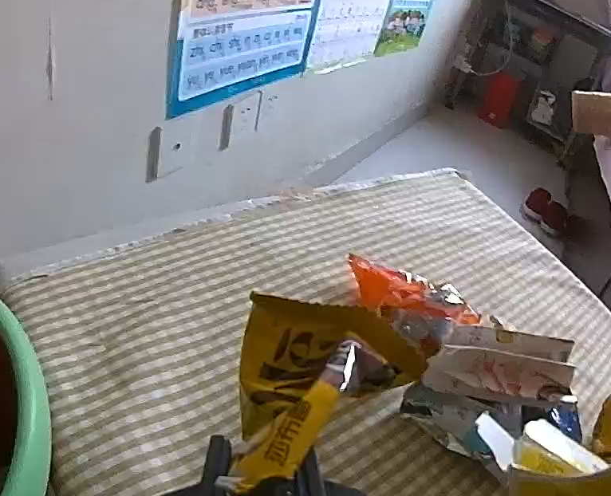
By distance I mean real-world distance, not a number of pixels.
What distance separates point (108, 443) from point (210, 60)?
0.613 metres

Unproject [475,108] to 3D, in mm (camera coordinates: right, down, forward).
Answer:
(882, -747, 2398)

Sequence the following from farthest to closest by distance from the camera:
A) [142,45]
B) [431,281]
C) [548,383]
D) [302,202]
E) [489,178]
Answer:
1. [489,178]
2. [142,45]
3. [302,202]
4. [431,281]
5. [548,383]

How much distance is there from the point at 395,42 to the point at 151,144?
0.969 metres

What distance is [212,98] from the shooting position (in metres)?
0.756

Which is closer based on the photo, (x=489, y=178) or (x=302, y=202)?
(x=302, y=202)

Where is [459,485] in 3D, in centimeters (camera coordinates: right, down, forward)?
(10.2, 14.7, 27.6)

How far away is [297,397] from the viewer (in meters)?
0.114

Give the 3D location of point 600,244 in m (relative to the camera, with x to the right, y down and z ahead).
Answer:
(0.876, -0.045, 1.277)

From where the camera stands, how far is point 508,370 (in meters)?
0.284

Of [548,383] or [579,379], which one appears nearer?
[548,383]

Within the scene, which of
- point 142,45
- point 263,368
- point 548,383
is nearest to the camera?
point 263,368

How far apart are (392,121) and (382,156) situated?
151 mm

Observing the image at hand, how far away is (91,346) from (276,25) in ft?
2.277

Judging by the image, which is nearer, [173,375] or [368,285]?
[173,375]

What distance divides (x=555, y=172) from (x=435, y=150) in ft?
2.400

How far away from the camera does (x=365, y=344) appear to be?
131mm

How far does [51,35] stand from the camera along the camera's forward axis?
43.5 cm

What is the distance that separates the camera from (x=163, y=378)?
28.6cm

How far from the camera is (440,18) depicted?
1.663 metres

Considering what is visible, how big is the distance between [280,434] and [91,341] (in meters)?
0.239

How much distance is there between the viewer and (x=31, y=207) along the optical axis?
0.527 m

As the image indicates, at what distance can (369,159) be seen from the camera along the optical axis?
163.6cm
